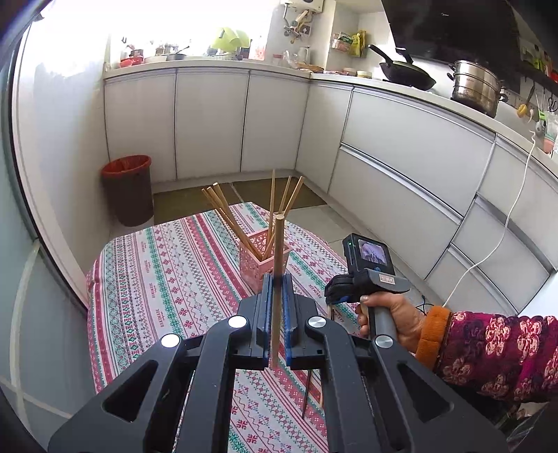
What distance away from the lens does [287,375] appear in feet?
0.954

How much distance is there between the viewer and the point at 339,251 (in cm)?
97.3

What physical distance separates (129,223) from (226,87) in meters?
0.871

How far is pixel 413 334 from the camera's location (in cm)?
21.5

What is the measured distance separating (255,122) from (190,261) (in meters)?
0.996

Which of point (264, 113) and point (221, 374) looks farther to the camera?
point (264, 113)

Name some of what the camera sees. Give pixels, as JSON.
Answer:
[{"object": "pink basket", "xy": [264, 260]}]

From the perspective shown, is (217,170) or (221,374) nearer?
(221,374)

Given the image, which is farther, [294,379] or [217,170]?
[217,170]

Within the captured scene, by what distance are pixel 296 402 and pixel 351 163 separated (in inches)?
40.62

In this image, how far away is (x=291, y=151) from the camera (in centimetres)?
139.7

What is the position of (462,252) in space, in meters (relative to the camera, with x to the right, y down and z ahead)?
(0.669, 0.090, 0.569)

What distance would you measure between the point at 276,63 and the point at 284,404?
1981 millimetres

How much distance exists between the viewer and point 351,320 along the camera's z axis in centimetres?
39.1

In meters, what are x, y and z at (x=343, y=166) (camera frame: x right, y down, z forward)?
(0.342, -0.330, 1.078)

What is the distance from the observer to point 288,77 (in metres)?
1.055

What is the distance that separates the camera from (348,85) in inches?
34.70

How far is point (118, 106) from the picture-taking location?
72.6 cm
